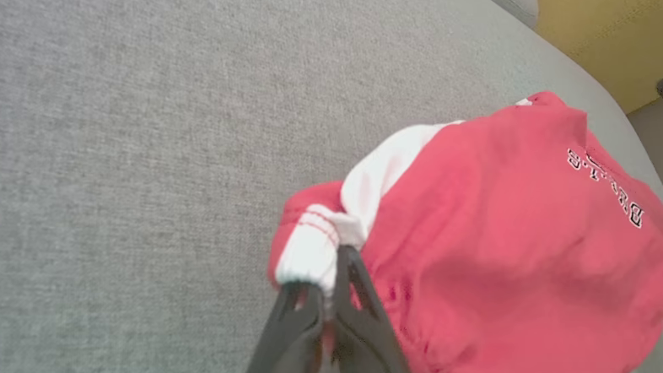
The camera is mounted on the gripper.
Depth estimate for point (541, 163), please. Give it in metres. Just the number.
0.200
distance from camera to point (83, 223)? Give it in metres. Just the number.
0.117
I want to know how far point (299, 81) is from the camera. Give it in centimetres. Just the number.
19.6
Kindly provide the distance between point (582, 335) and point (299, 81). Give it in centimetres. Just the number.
17.3
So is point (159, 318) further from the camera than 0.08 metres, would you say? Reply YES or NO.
YES
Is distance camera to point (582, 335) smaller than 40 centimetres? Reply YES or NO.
YES
